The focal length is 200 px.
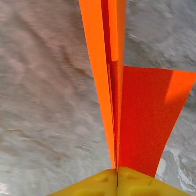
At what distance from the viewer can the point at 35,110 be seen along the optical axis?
0.168 metres

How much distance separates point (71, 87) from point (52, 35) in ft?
0.149

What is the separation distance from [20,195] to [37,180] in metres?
0.017

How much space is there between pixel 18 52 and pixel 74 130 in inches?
3.19

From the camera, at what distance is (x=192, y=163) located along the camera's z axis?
0.914 feet

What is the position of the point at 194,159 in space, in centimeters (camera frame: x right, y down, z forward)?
(14.5, 9.3, 28.1)

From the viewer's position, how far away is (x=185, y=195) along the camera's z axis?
0.205 ft

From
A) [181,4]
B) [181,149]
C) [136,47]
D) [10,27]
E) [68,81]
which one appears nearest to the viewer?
[10,27]

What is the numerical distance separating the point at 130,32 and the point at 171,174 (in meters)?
0.192

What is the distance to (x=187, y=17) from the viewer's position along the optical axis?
0.241m

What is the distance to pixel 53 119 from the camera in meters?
0.175

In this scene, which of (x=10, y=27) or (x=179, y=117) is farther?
(x=179, y=117)

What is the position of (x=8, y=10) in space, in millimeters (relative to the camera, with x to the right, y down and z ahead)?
(-65, -64, 151)

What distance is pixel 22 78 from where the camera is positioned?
0.527 feet

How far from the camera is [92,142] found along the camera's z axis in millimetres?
196

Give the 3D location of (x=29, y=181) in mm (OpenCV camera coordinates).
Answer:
(-59, 71, 171)

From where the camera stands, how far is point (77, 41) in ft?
0.585

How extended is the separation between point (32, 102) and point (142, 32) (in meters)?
0.132

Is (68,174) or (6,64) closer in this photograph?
(6,64)

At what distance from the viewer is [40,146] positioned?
0.565 feet

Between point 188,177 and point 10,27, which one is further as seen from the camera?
point 188,177

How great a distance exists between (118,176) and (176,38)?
0.682 feet

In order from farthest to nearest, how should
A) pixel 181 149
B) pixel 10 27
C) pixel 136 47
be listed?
pixel 181 149, pixel 136 47, pixel 10 27
